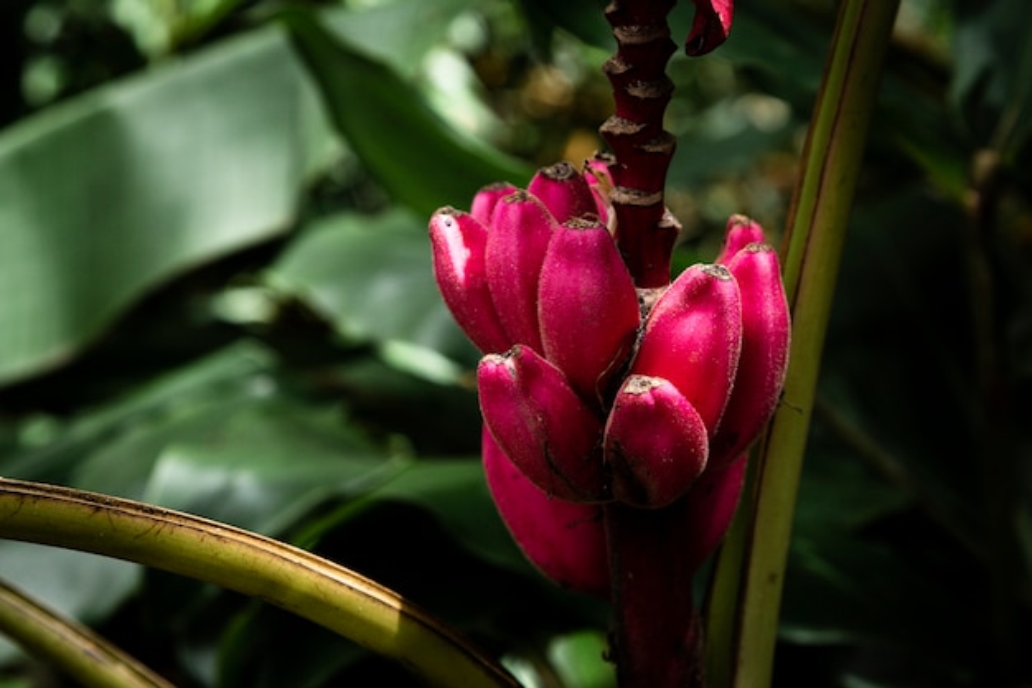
The range from the camera to the pink banana bunch at (x=605, y=367) is 24.8 inches.
The estimated depth of the pink banana fruit at (x=755, y=352) from the camera is 25.1 inches.
The point at (x=635, y=27) lies at roughly 23.7 inches from the camera.
Straight-line distance, the pink banana fruit at (x=755, y=352) to the pink banana bunch at (x=605, y=367): 2.1 inches.
The Euclidean distance from the point at (x=876, y=35) to the point at (x=572, y=400) measures 7.1 inches.
Along the camera's viewing axis, the point at (x=775, y=517) is 26.7 inches out.
In camera coordinates, the point at (x=876, y=35) has a depth of 26.5 inches.
